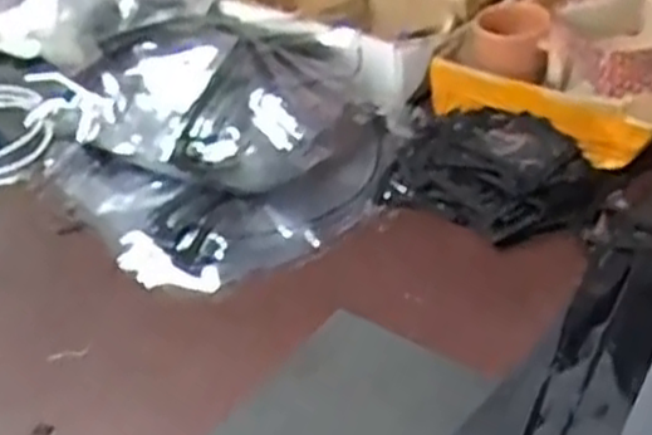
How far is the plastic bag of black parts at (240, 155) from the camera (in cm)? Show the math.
Edge pixels: (56, 159), (388, 159)
Actual span ≈ 32.5 cm
Span in pixels = 388 - 56 = 332 px
Focal length ≈ 890 px
Distance = focal length × actual span / span in pixels = 890 × 32.5 / 332 = 87.1 cm
